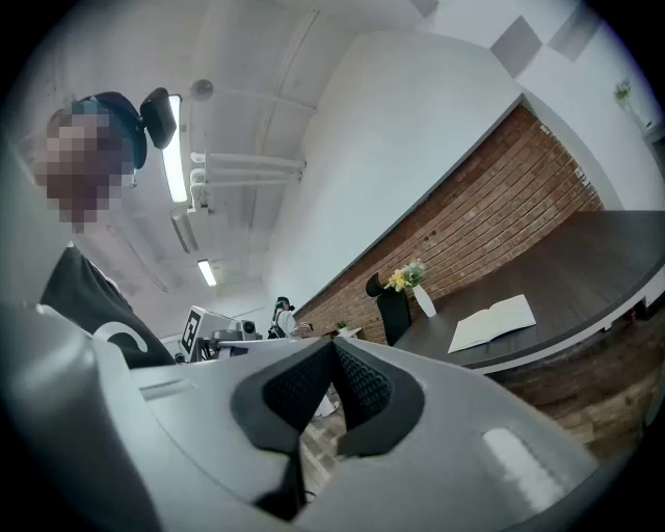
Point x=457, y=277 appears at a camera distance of 0.92 meters.
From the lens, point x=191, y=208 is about 1.47 meters away.
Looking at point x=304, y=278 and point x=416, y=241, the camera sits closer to point x=416, y=241.
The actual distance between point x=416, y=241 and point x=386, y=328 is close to 0.82 meters.
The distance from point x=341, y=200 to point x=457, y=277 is 1.16 meters.
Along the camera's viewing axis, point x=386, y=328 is 1.35 meters out.
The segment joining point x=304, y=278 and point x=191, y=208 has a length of 1.80 meters.
